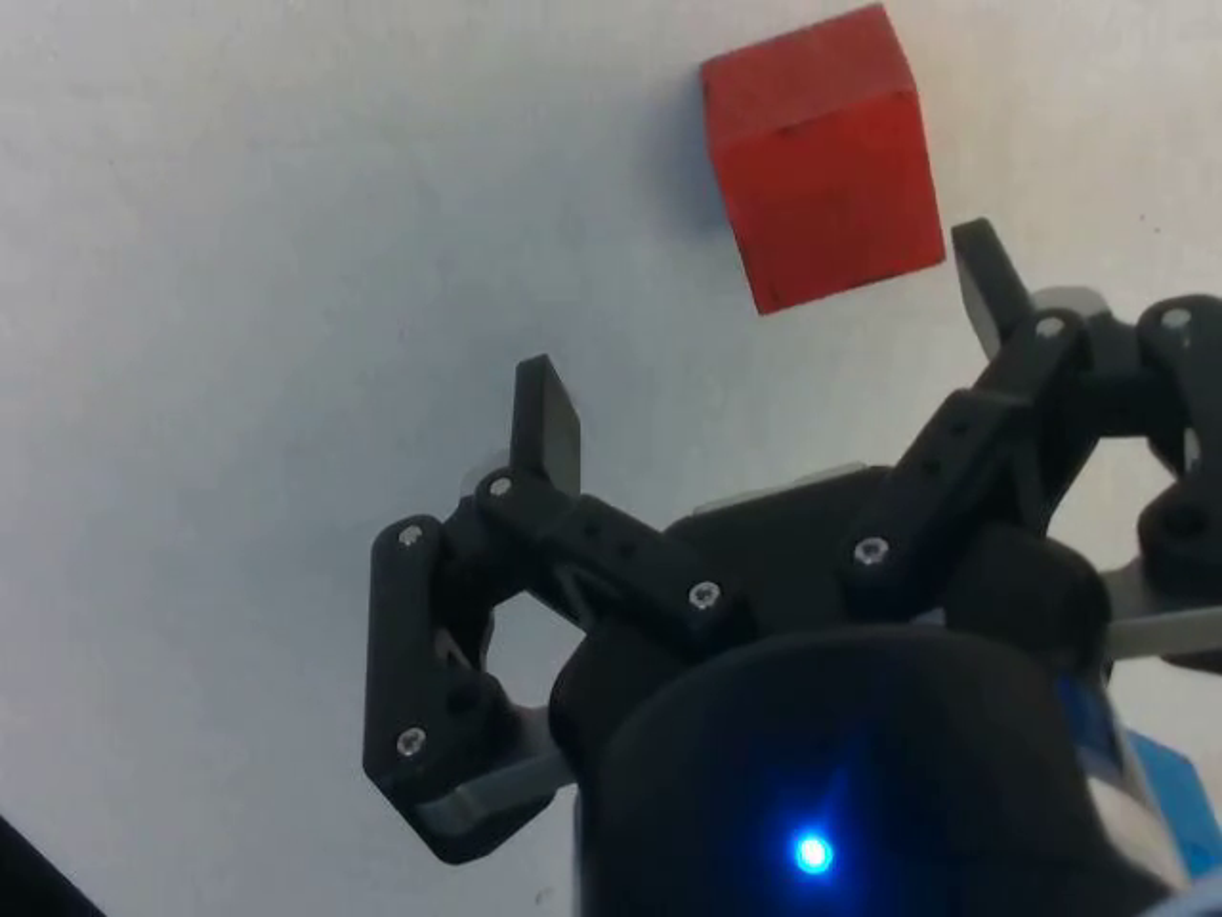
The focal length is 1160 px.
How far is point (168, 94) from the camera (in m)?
0.315
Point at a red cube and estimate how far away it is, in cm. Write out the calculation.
Pixel: (812, 109)
Endpoints: (721, 188), (921, 129)
Span in the image = √((921 - 721)² + (188 - 129)²) = 209 px
Actual span ≈ 4.6 cm
Depth = focal length × actual span / span in the image = 1160 × 4.6 / 209 = 25.5 cm
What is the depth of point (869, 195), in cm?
27.1
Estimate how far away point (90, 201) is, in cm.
33.7
